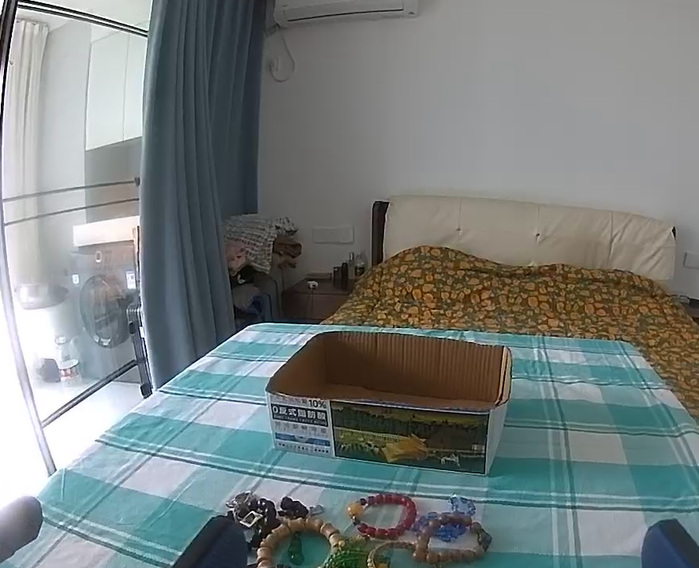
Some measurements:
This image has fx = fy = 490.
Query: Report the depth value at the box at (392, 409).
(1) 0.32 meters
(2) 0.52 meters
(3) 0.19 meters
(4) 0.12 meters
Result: (2)
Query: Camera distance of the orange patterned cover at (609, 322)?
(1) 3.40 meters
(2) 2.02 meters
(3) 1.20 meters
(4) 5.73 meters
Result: (2)
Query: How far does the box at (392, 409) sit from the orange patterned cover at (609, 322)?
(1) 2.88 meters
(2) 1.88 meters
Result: (2)
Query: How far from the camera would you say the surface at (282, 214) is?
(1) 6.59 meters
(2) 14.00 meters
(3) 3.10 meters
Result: (3)
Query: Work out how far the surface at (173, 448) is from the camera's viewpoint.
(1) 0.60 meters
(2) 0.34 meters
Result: (1)
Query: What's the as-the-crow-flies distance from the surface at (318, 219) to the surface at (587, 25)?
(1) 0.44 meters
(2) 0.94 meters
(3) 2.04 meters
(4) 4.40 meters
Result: (3)
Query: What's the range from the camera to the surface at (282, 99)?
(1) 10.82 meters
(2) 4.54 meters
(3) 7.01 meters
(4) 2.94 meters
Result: (4)
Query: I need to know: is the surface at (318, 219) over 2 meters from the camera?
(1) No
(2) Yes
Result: (2)
